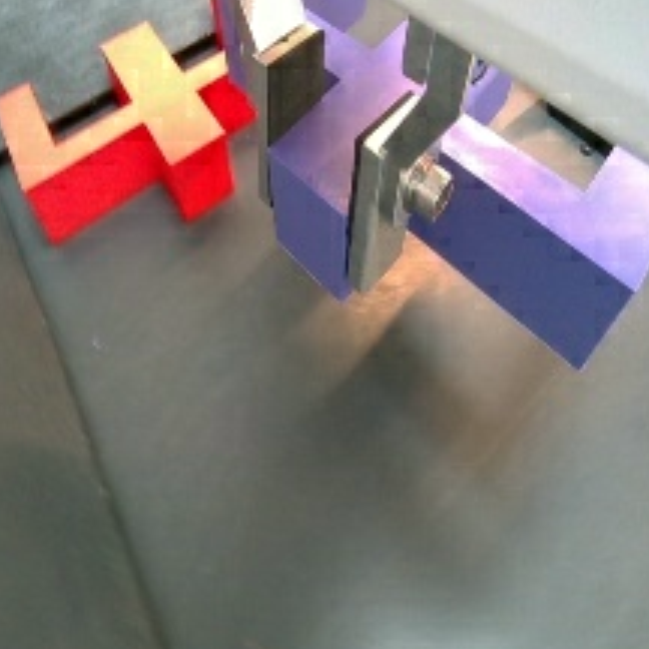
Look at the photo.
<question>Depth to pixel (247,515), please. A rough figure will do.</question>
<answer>18 cm</answer>
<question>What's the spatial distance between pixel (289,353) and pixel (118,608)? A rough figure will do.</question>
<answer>10 cm</answer>
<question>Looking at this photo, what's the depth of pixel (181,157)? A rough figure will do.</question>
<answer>22 cm</answer>
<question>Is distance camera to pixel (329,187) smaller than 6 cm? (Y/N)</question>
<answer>N</answer>
